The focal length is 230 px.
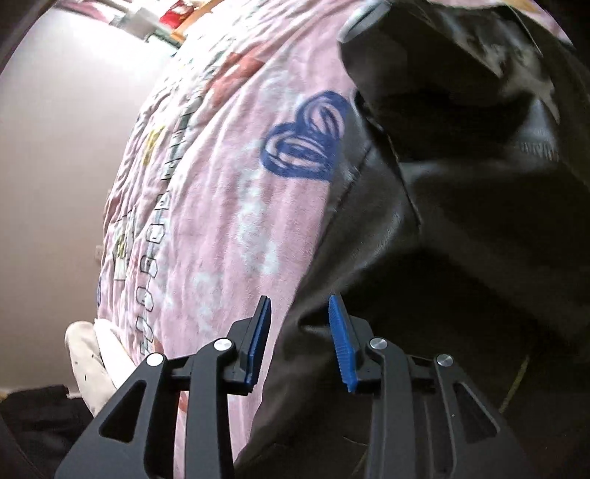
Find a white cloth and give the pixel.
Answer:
(90, 354)

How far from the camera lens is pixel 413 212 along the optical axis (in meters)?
0.120

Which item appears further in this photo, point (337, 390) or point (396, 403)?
point (337, 390)

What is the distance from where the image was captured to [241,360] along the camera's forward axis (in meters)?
0.070

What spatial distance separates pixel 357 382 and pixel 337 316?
0.127ft

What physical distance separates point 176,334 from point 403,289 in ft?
0.820

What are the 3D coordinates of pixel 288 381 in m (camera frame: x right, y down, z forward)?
(-0.005, 0.092, 0.129)

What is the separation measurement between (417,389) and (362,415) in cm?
8.4

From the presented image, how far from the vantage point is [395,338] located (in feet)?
0.393

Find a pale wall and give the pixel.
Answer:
[65, 146]

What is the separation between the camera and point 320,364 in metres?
0.121

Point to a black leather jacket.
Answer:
(461, 220)

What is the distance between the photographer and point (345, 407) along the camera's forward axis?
0.115 m

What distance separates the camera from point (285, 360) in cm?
13.7

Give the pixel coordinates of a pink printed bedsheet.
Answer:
(228, 206)

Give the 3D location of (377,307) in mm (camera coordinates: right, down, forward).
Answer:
(49, 41, 126)

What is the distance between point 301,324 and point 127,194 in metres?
0.467

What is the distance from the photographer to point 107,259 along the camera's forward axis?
443 millimetres

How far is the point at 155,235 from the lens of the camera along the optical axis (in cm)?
27.6

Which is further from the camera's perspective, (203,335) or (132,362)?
(132,362)

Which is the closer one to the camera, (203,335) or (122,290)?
(203,335)
